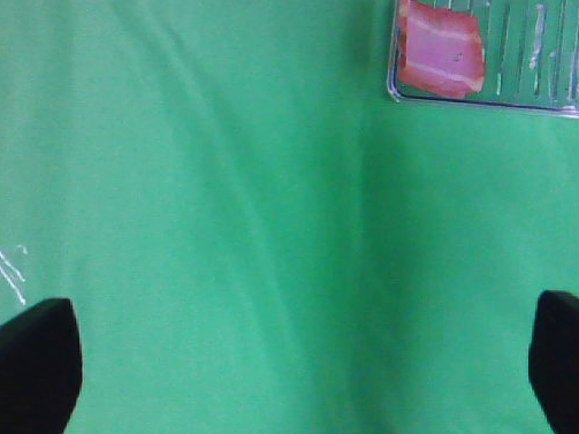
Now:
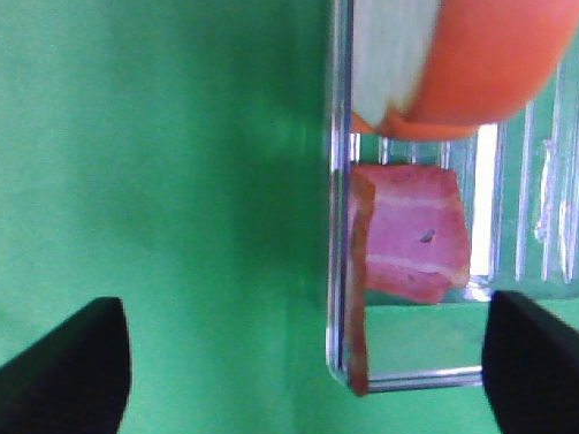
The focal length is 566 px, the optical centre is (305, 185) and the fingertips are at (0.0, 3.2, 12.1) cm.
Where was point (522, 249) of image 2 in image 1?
[519, 75]
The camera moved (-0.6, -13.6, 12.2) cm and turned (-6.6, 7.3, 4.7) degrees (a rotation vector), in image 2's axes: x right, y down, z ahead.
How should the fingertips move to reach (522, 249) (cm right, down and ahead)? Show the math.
Same point in image 1: (519, 75)
Lens distortion: small
With the camera's turn undone = (519, 75) rotated by (6.6, -7.3, -4.7) degrees = (433, -3)
Disparity in y = -3 - 249 = -252 px
Pixels from centre = -3 - 185 = -188 px
Depth = (focal length * move down - pixels from centre * move ahead) / disparity = (566 * (-13.6) - (-188) * 12.2) / (-252) = (-7697.6 - (-2293.6)) / (-252) = -5404 / (-252) = 21.4 cm
Right of the camera = (x - centre x) * depth / focal length = (522 - 305) * 21.4 / 566 = 8.2 cm
Down from the camera = (y - centre y) * depth / focal length = (249 - 185) * 21.4 / 566 = 2.4 cm
From the fingertips = (right, down, depth) - fingertips = (8.2, 2.4, 21.4) - (0.0, 3.2, 12.1) = (8.2, -0.8, 9.3) cm
Between the fingers? no
